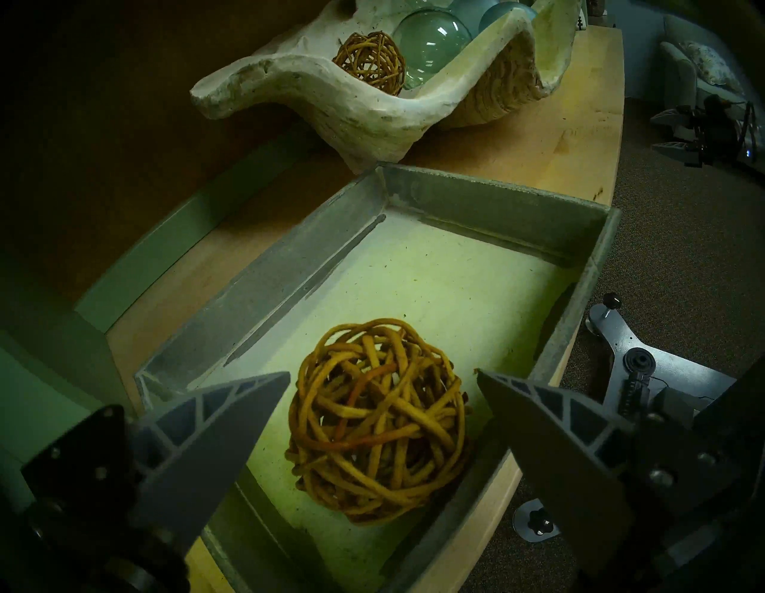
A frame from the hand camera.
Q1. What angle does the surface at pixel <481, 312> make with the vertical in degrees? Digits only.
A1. 89

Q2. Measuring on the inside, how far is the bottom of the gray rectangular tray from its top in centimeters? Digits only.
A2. 4.7

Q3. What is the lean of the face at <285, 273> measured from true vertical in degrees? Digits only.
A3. 2

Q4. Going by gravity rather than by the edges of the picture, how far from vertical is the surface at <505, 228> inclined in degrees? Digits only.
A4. 7

